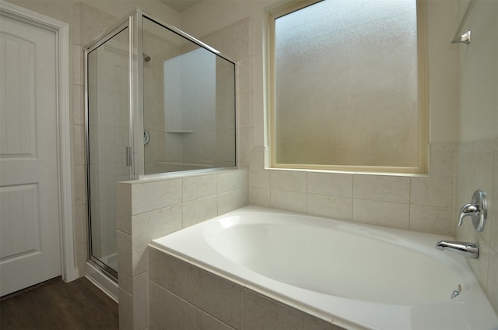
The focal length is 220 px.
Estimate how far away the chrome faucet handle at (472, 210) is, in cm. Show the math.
Edges: (483, 191), (474, 228)
Actual size ≈ 12.9 cm
Apparent size = √((483 − 474)² + (228 − 191)²) = 38 px
Depth = focal length × actual size ÷ apparent size = 220 × 12.9 ÷ 38 = 74.7 cm
